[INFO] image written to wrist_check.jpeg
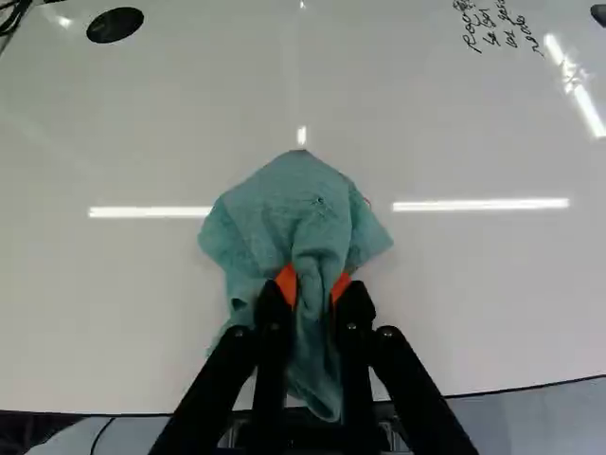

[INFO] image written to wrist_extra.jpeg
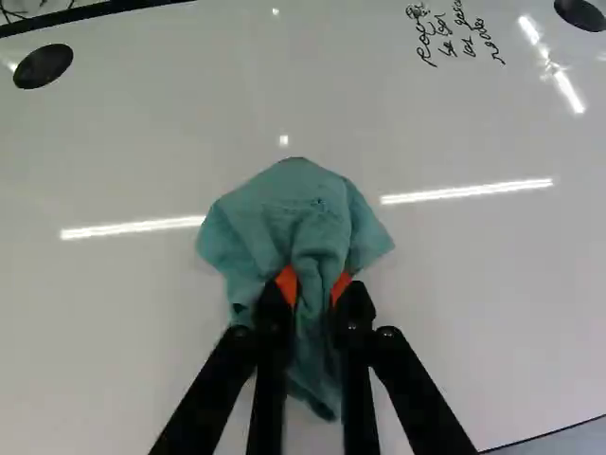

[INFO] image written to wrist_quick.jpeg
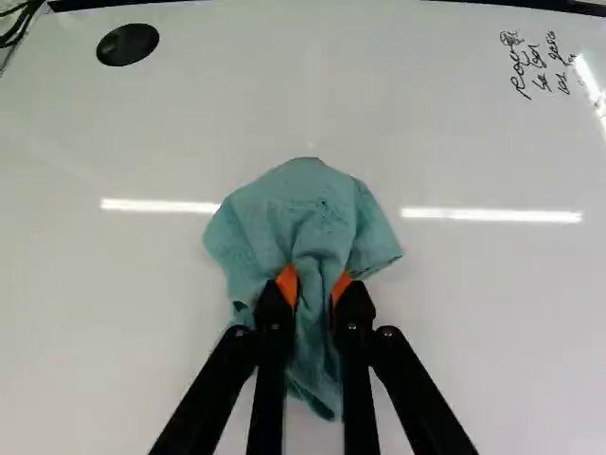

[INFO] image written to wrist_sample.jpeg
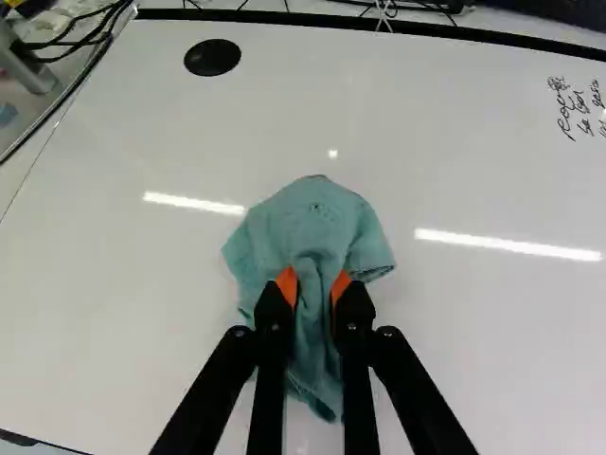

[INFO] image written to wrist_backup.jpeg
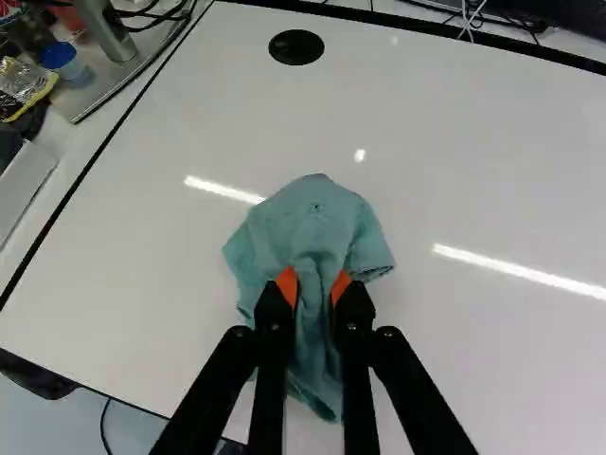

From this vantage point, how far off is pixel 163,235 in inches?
Pixel 163,235 sits about 9.8 inches away.
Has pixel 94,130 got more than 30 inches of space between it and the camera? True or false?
false
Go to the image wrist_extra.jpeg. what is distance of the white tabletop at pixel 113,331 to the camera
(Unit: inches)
Approximately 7.7 inches.
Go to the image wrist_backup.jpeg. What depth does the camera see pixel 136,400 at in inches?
Roughly 7.6 inches from the viewpoint.
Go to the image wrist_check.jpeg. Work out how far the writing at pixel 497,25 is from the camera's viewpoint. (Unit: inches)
Roughly 13.0 inches from the viewpoint.
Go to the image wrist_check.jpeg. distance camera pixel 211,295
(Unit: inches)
Approximately 8.0 inches.
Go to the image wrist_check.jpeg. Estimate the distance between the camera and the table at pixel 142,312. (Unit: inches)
The camera is 7.7 inches from the table at pixel 142,312.
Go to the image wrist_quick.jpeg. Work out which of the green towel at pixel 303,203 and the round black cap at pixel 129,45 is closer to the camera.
The closer one is the green towel.
